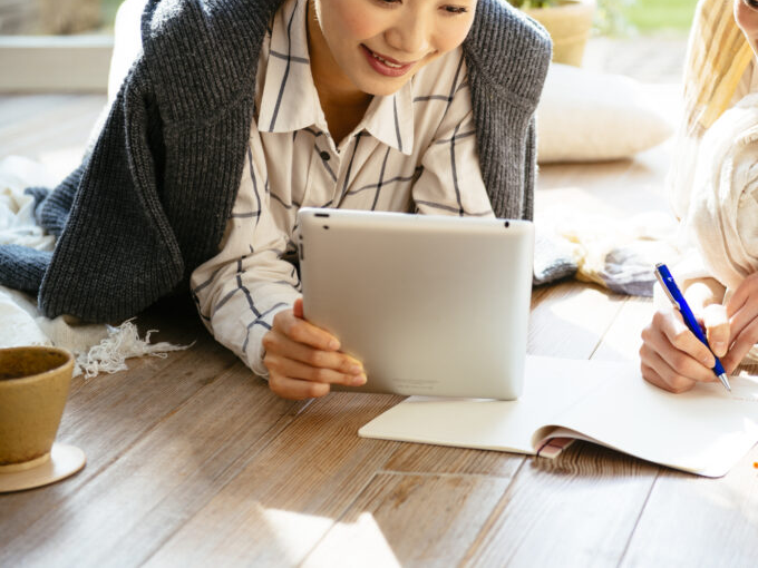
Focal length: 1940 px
Along the camera's viewing axis, the open notebook is 1.9 m out.
From the look of it, the white tablet @ (421, 297) is 1.9 m from the camera.
The distance of the white tablet @ (421, 297) from the open notebook @ (603, 414) is about 0.2 m.
